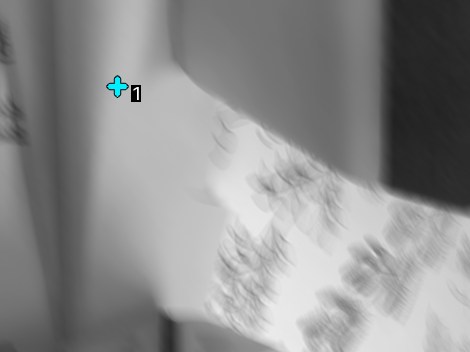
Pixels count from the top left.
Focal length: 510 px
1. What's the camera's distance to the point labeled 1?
~3.1in
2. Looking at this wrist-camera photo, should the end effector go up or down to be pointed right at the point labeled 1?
up
